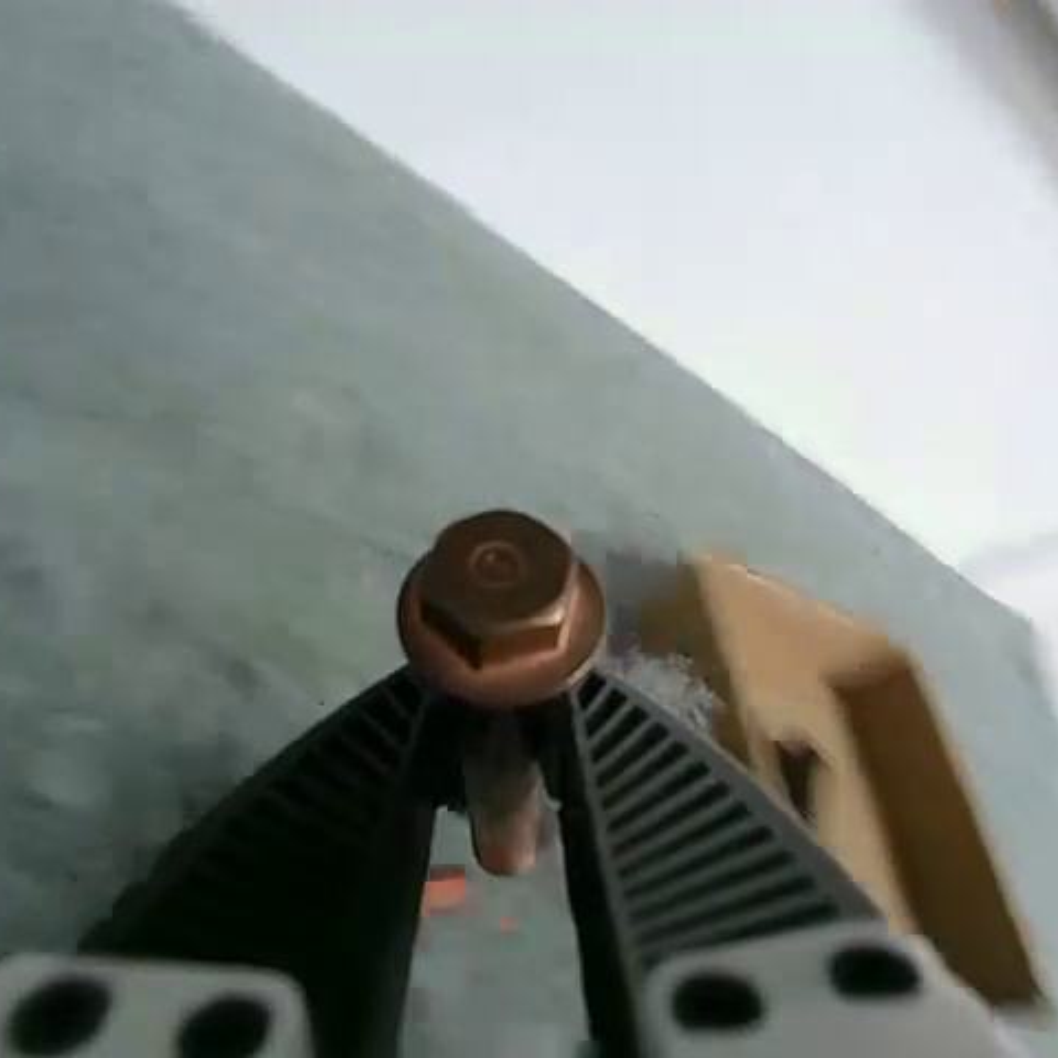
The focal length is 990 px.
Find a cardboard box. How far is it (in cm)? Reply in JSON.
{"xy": [827, 715], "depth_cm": 45.6}
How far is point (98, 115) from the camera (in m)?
0.332
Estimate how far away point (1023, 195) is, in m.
0.488
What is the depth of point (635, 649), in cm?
37.7
